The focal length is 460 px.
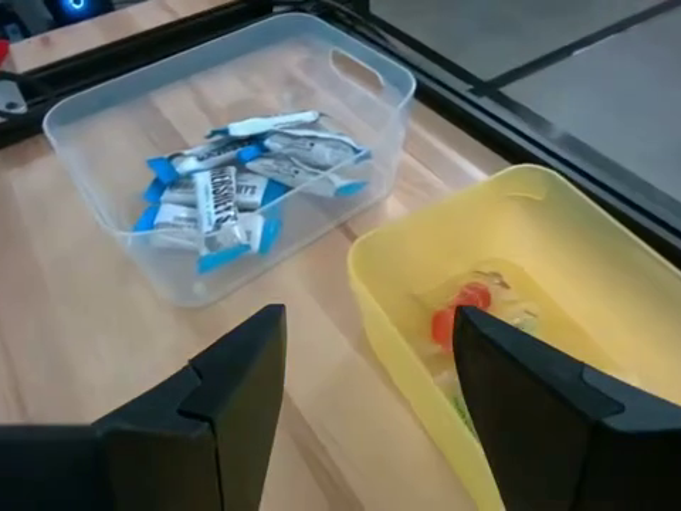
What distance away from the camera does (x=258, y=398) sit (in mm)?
77

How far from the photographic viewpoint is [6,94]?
0.379 metres

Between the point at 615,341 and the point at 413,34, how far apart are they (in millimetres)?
2140

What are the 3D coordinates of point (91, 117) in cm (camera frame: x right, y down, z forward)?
(-21.9, -12.2, 40.2)

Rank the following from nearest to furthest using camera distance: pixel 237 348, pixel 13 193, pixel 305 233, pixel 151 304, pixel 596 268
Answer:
pixel 237 348 < pixel 596 268 < pixel 151 304 < pixel 305 233 < pixel 13 193

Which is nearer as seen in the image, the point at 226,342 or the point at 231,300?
the point at 226,342

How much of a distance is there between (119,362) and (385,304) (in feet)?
0.503

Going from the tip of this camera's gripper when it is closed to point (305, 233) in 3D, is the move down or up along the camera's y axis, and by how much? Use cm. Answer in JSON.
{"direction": "up", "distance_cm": 3.3}

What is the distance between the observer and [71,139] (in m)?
0.384

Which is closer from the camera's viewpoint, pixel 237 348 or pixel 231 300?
pixel 237 348

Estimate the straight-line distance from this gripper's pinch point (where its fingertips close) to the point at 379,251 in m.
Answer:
0.124

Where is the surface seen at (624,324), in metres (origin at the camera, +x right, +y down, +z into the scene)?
(0.148, 0.036, 0.240)

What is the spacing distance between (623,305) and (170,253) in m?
0.264

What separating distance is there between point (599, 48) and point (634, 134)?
57.4 centimetres

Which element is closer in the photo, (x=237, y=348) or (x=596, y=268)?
(x=237, y=348)

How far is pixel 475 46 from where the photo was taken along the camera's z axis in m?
2.016

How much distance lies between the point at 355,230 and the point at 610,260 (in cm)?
15.0

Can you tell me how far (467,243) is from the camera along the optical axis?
0.267 metres

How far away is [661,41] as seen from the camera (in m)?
1.990

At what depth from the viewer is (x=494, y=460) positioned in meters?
0.088

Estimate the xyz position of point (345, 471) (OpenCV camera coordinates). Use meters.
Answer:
(0.002, 0.103, 0.219)

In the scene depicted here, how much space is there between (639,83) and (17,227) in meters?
2.164

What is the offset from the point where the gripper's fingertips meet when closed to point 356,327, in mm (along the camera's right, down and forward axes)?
(-1, 23, 157)

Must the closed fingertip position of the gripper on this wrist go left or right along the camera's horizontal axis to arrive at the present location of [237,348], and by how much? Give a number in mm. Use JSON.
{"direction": "left", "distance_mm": 28}

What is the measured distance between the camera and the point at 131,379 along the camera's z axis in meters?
0.251

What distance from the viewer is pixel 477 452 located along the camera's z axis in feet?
0.546

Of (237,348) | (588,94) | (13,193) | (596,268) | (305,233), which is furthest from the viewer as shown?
(588,94)
